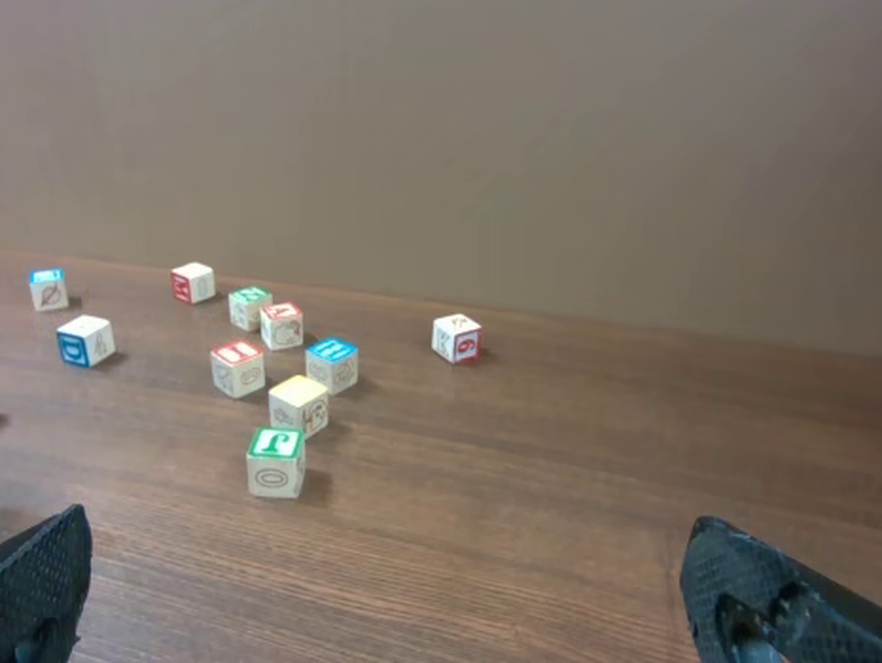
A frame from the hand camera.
- If this image were rotated 180 degrees, which side of the gripper would the red-faced cube at (455,330) be on, left or right?
A) right
B) left
- B
- If this image were displayed normally, would the yellow-faced cube at (299,396) show up on the right or left half?
A) left
B) right
- A
- If something were placed exactly halfway between the yellow-faced cube at (299,396) and the red-faced cube at (455,330), would it appear to the left of the yellow-faced cube at (299,396)?
A) yes
B) no
- B
